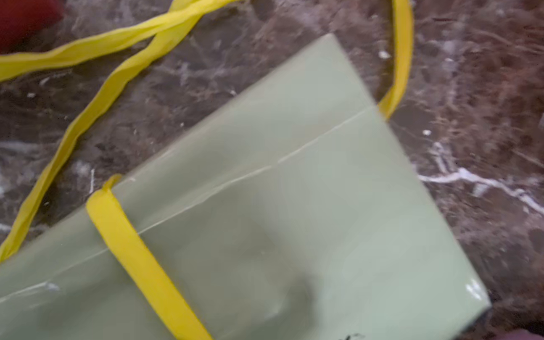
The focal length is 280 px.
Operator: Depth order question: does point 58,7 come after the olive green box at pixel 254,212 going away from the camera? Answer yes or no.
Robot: Yes
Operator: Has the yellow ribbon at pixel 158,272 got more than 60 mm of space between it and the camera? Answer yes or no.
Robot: Yes
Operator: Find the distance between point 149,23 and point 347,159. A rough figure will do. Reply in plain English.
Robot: About 132 mm apart.
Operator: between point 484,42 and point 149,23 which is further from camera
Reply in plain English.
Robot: Point 484,42, I'd say.
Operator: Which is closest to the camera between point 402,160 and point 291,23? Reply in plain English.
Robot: Point 402,160, it seems.
